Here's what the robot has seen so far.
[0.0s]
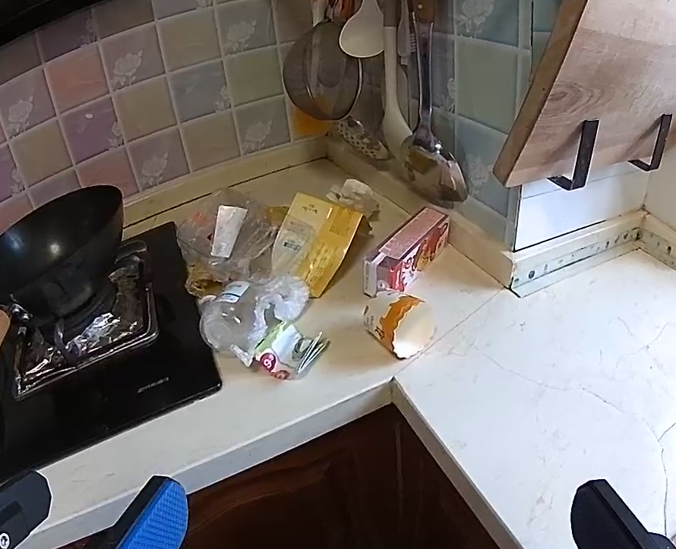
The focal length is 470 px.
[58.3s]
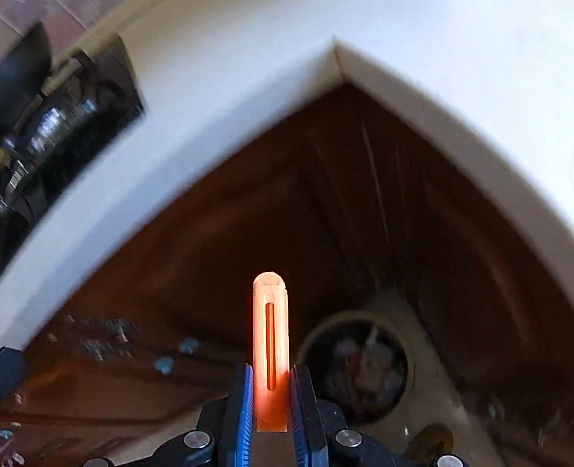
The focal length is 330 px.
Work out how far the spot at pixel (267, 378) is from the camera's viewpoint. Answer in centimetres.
11.1 cm
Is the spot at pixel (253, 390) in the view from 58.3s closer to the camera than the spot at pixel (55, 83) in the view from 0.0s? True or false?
true
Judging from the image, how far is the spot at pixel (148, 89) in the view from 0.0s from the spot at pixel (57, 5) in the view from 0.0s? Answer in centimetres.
25.9 cm
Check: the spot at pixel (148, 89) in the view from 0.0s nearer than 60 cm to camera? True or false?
false
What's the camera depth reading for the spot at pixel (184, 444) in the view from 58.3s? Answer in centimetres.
6.6 cm
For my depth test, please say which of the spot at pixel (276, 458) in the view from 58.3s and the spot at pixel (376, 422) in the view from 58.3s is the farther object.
the spot at pixel (276, 458) in the view from 58.3s
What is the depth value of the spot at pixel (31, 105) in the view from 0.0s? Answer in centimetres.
68.1 cm
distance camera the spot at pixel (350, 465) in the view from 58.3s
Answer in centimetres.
6.5 cm
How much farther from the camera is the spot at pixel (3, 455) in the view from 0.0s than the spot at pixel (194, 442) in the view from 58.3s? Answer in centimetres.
33.1 cm
